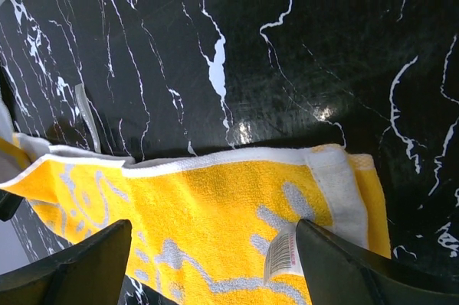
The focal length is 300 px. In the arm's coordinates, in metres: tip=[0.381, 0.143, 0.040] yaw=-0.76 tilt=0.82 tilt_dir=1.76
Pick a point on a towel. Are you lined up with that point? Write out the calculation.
Towel: pixel (206, 214)
Going straight down, the gripper lands at: (238, 210)
Error right in the image ≈ -0.024 m
Error up in the image ≈ -0.012 m
Image right, in the arm's axes = (cos(yaw), sin(yaw)) = (cos(-0.76), sin(-0.76)) = (0.725, -0.689)
Image up, in the arm's axes = (-sin(yaw), cos(yaw)) = (0.689, 0.725)
Move = error right · image right + error up · image up = -0.024 · (0.725, -0.689) + (-0.012) · (0.689, 0.725) = (-0.026, 0.008) m
Target = tip + move = (0.381, 0.143) + (-0.026, 0.008) = (0.355, 0.151) m
Distance to move = √((-0.026)² + 0.008²) = 0.027 m
Lined up (within 0.02 m)? 0.027 ≥ 0.02, so no
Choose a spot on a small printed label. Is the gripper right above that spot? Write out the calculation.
Small printed label: pixel (283, 255)
Going straight down, the gripper lands at: (238, 210)
Error right in the image ≈ 0.030 m
Error up in the image ≈ -0.014 m
Image right, in the arm's axes = (cos(yaw), sin(yaw)) = (cos(-0.76), sin(-0.76)) = (0.725, -0.689)
Image up, in the arm's axes = (-sin(yaw), cos(yaw)) = (0.689, 0.725)
Move = error right · image right + error up · image up = 0.030 · (0.725, -0.689) + (-0.014) · (0.689, 0.725) = (0.012, -0.031) m
Target = tip + move = (0.381, 0.143) + (0.012, -0.031) = (0.393, 0.112) m
Distance to move = √(0.012² + (-0.031)²) = 0.033 m
Lined up (within 0.02 m)? 0.033 ≥ 0.02, so no
